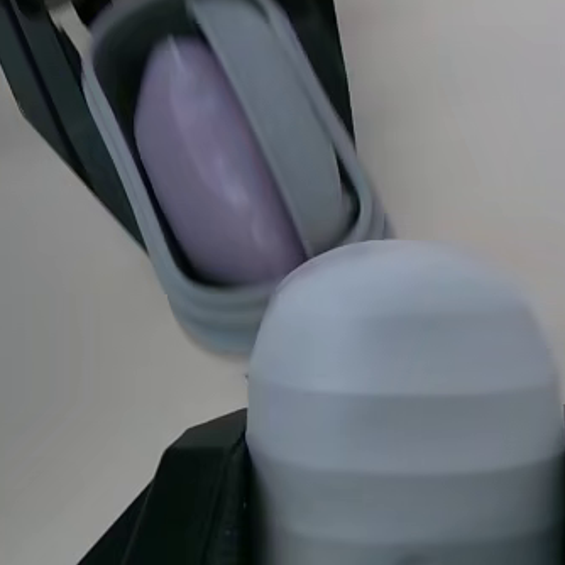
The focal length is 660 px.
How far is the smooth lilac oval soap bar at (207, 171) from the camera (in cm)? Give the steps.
Real size ≈ 4.1 cm
Edge pixels: (154, 52), (256, 281)
Size in pixels = √((256 − 154)² + (281 − 52)²) = 251 px
Distance = focal length × real size / size in pixels = 660 × 4.1 / 251 = 10.8 cm
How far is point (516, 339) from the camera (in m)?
0.078
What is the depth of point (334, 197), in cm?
11.7
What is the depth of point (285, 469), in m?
0.077
